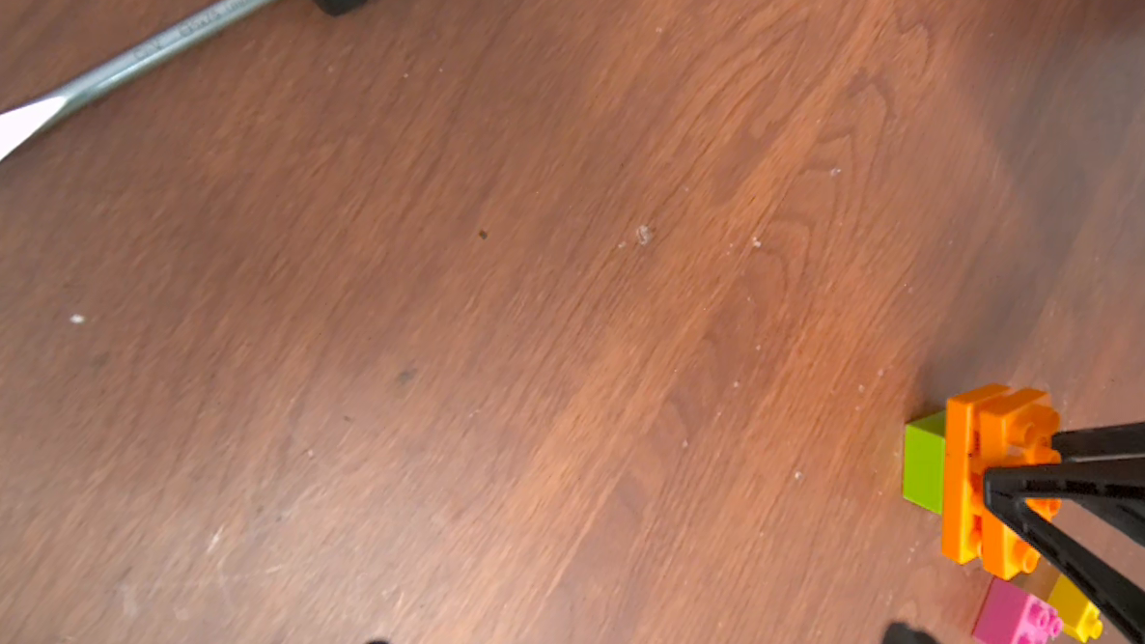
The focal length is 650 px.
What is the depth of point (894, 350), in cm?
26.9
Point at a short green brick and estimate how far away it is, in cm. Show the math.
Location: (927, 430)
Endpoints: (922, 505), (925, 417)
Size in pixels = √((925 - 922)² + (505 - 417)²) = 88 px
Actual size ≈ 3.6 cm
Depth = focal length × actual size / size in pixels = 650 × 3.6 / 88 = 26.6 cm
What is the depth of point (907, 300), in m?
0.270
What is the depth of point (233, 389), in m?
0.153
